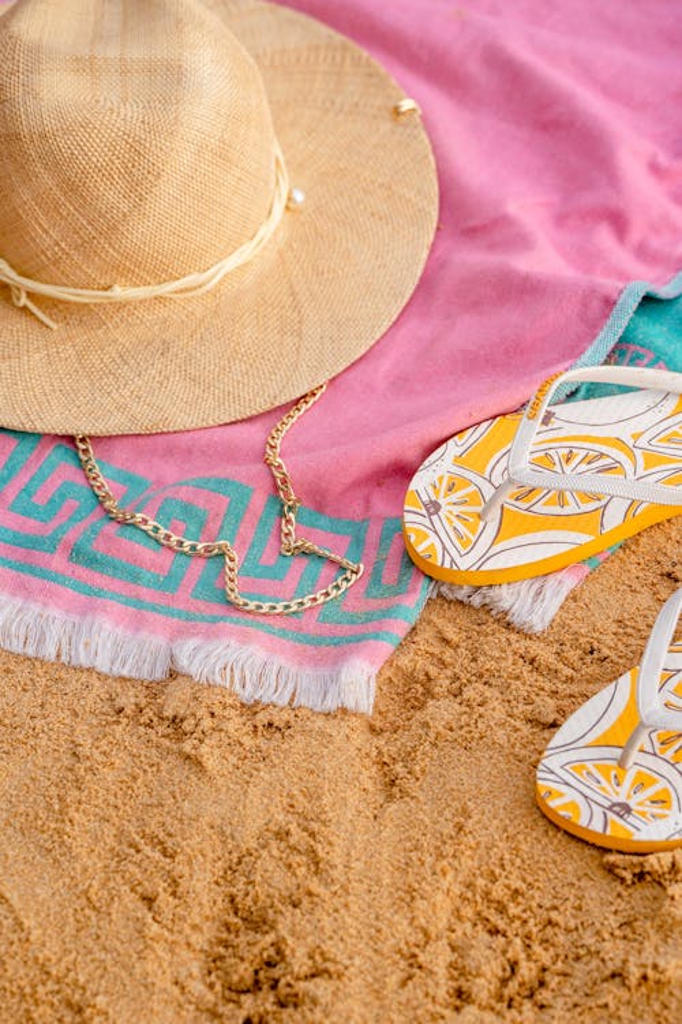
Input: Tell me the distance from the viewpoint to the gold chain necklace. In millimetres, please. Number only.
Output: 955
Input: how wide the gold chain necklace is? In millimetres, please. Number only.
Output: 180
